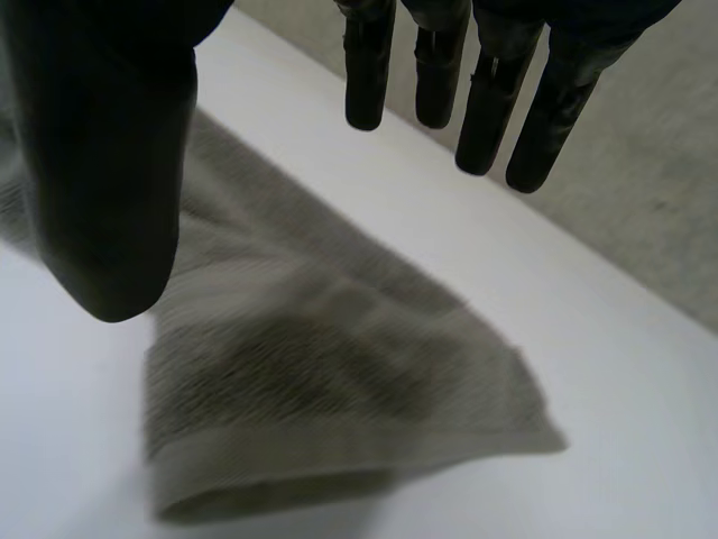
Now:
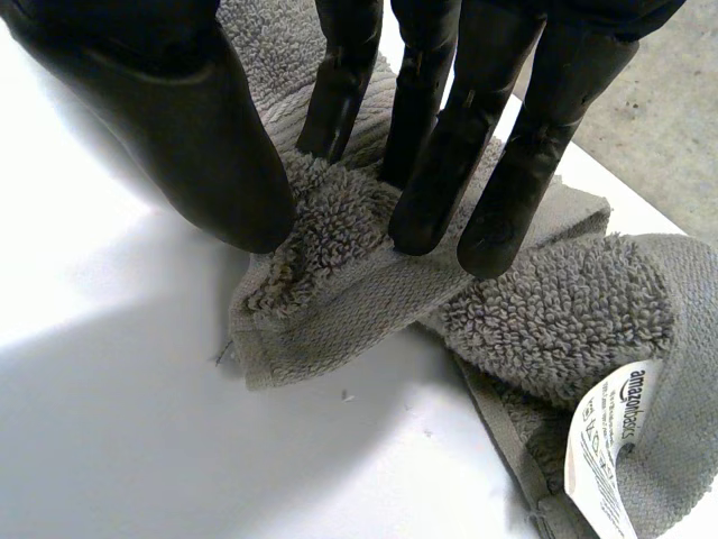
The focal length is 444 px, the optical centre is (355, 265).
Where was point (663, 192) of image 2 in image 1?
[562, 213]
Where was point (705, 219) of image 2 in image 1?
[595, 232]
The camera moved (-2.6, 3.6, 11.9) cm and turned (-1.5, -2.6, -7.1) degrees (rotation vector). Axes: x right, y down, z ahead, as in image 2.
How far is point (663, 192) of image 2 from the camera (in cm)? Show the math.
Same point in image 1: (562, 213)
Lens distortion: small
Without the rotation = (562, 213) rotated by (1.5, 2.6, 7.1) degrees = (593, 228)
Shift in x = 593 - 663 = -70 px
Pixels from centre = 593 - 355 = 238 px
Depth = (focal length · move right - pixels from centre · move ahead) / shift = (444 · (-2.6) - 238 · 11.9) / (-70) = (-1154.4 - 2832.2) / (-70) = -3986.6 / (-70) = 57.0 cm
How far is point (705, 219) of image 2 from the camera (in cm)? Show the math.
Same point in image 1: (595, 232)
Lens distortion: small
Without the rotation = (595, 232) rotated by (1.5, 2.6, 7.1) degrees = (625, 251)
Shift in x = 625 - 705 = -80 px
Pixels from centre = 625 - 355 = 270 px
Depth = (focal length · move right - pixels from centre · move ahead) / shift = (444 · (-2.6) - 270 · 11.9) / (-80) = (-1154.4 - 3213) / (-80) = -4367.4 / (-80) = 54.6 cm
